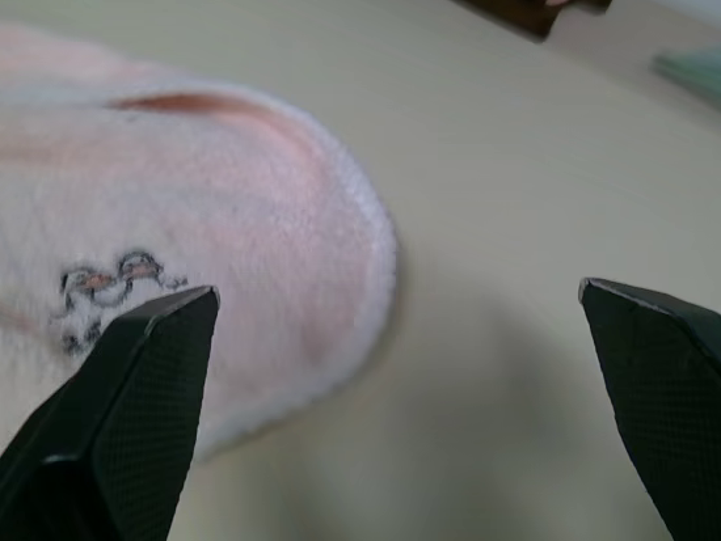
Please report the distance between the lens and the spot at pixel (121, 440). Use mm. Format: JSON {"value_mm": 62}
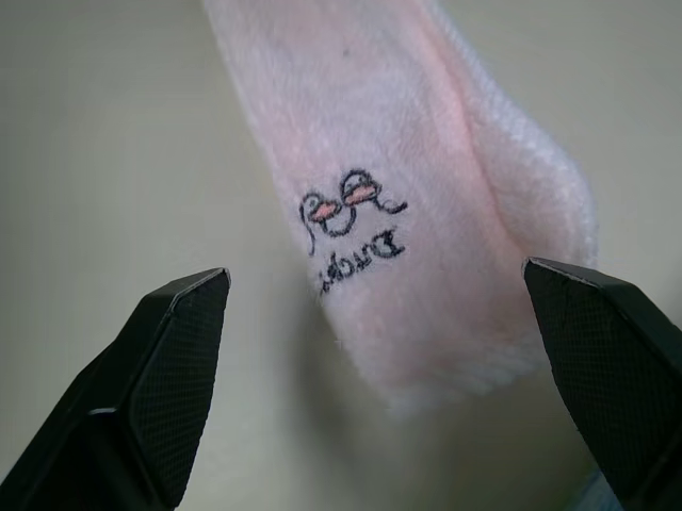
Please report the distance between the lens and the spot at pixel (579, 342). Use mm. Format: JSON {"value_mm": 79}
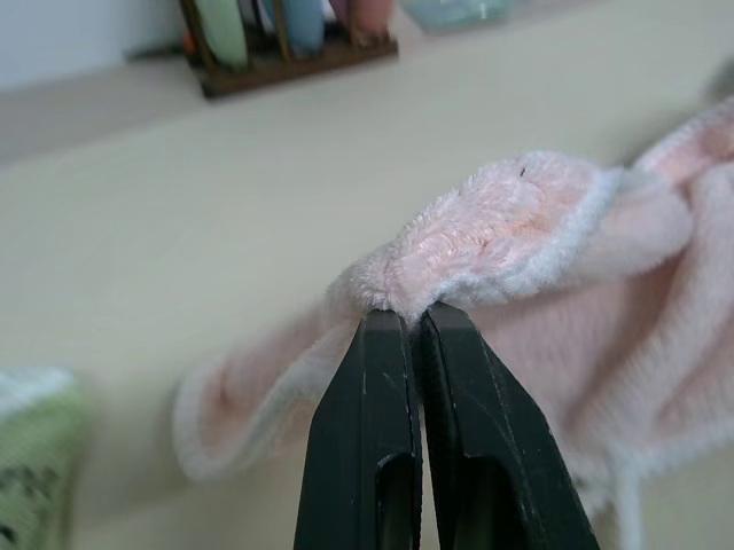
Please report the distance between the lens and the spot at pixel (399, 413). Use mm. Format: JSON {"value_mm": 65}
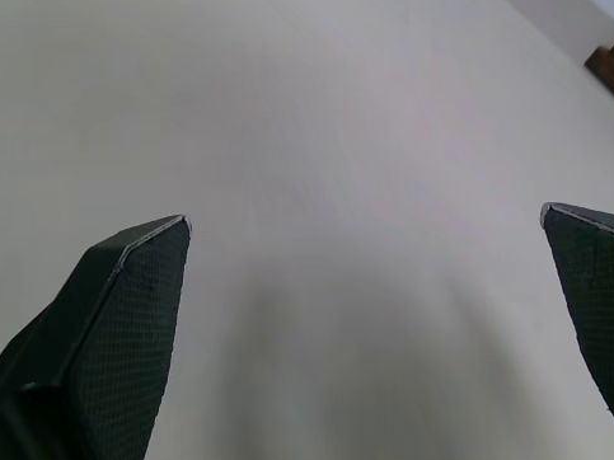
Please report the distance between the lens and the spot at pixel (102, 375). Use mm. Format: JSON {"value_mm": 65}
